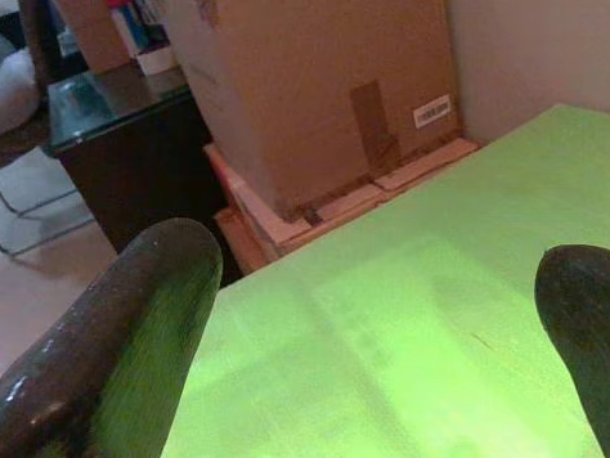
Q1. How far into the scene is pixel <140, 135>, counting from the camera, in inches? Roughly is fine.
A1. 37 inches

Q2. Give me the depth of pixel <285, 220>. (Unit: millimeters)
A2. 723 millimeters

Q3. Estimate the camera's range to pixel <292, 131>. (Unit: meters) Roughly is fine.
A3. 0.66 meters

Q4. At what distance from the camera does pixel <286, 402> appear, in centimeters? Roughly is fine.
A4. 36 centimeters

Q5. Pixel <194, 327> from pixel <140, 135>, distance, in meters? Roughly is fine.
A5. 0.90 meters

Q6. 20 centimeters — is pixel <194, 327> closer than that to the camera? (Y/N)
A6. Y

